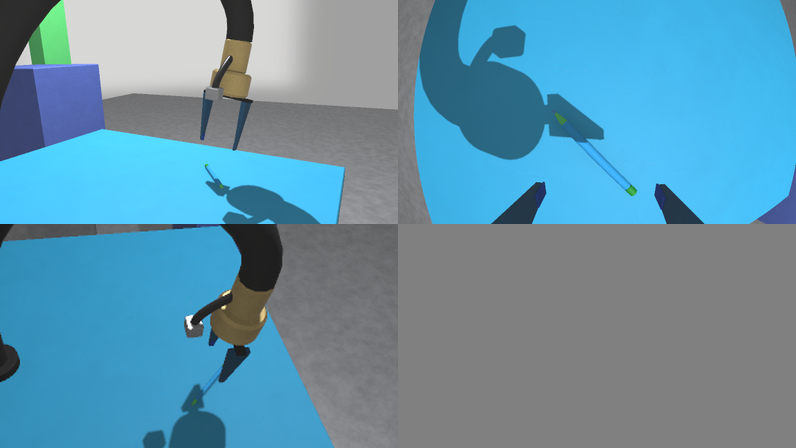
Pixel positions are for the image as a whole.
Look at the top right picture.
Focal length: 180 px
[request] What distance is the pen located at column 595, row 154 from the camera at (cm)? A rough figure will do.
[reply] 18 cm
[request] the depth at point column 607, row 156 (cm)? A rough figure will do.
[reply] 19 cm
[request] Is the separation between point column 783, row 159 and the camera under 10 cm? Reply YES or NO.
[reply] NO
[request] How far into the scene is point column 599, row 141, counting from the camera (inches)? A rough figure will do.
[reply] 7 in
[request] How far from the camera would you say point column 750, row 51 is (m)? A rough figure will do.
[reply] 0.22 m
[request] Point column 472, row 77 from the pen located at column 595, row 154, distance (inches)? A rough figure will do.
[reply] 6 in
